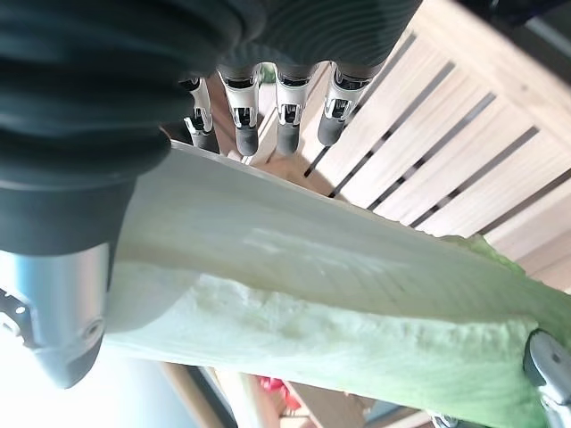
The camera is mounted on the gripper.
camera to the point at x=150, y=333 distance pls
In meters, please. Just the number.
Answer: 0.090
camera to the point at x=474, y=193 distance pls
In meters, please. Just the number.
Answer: 0.460
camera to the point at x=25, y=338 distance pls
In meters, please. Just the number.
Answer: 0.065
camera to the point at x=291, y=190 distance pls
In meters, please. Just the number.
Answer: 0.096
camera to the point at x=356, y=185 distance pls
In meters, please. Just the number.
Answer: 0.580
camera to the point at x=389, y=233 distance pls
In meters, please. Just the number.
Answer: 0.110
